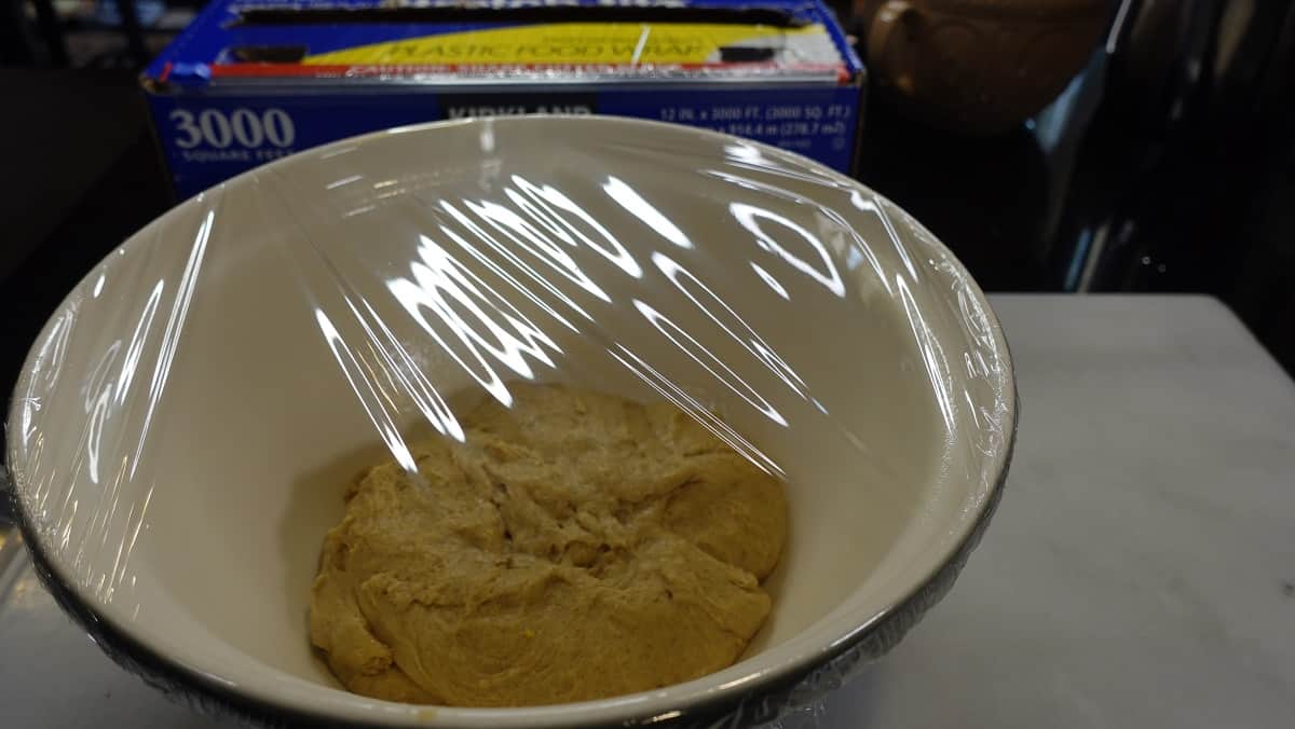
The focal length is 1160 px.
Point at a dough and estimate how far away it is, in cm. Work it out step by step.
Location: (548, 555)
Endpoints: (311, 602), (785, 509)
Apparent size = sqrt((785 - 311)^2 + (602 - 509)^2) = 483 px
Physical size: about 16.0 cm
Depth = focal length * physical size / apparent size = 1160 * 16.0 / 483 = 38.4 cm
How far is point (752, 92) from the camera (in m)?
0.510
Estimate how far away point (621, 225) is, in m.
0.448
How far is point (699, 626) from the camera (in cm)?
36.3
